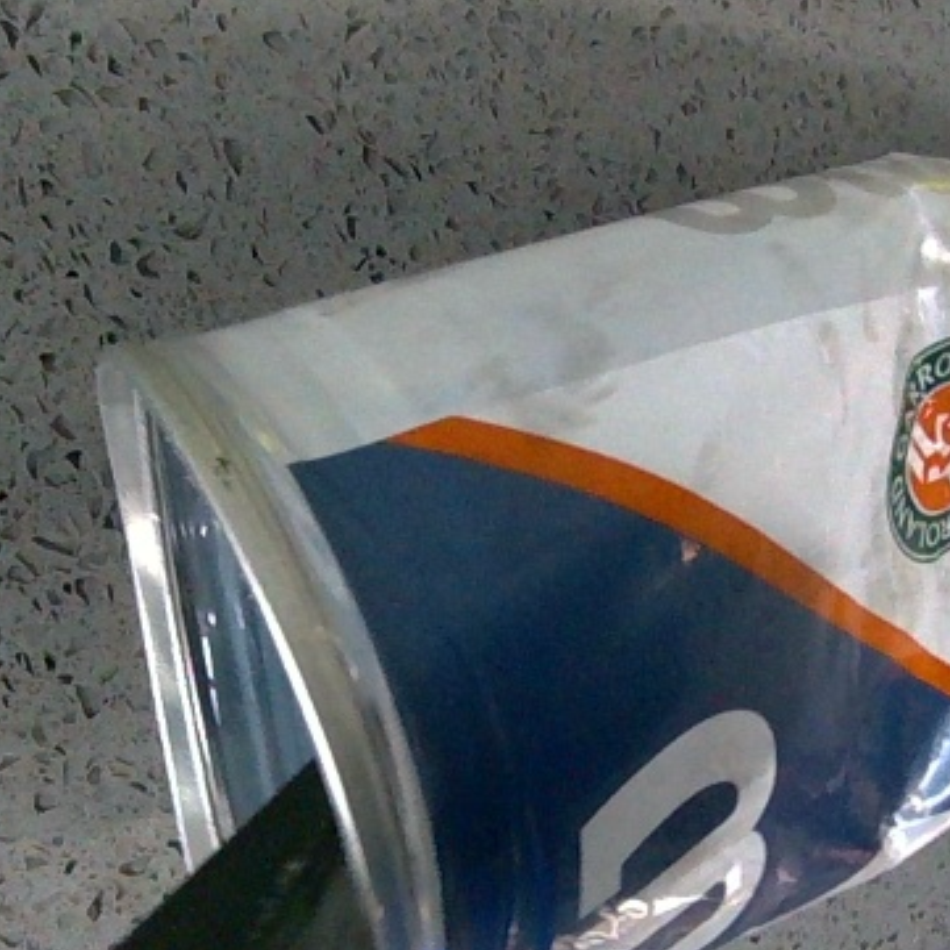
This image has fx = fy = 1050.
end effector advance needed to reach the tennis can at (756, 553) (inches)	0.2
